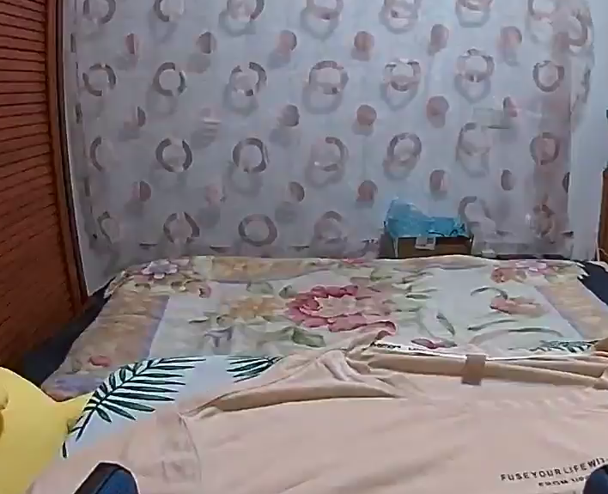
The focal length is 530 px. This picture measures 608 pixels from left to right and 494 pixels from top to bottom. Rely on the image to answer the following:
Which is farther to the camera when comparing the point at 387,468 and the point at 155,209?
the point at 155,209

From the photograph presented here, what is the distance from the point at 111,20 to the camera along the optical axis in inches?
77.57

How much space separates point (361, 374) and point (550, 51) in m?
2.12

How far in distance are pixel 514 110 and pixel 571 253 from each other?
2.287 feet

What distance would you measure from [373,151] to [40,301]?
1454mm

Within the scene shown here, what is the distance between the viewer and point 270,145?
2120 mm

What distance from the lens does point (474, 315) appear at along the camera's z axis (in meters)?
1.17

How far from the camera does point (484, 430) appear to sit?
0.965 ft

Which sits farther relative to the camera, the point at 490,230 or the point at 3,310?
the point at 490,230

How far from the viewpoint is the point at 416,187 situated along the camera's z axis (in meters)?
2.16

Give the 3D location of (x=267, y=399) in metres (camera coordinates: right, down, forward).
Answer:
(-0.025, 0.099, 0.340)

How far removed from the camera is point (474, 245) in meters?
2.15

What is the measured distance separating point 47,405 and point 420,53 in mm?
1924

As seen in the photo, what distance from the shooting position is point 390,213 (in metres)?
2.18

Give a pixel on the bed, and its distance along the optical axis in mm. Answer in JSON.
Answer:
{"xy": [372, 305], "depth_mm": 1248}

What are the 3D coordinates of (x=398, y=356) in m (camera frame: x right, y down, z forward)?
(0.070, 0.081, 0.388)

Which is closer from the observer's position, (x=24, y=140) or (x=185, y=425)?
(x=185, y=425)

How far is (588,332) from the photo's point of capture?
1050mm
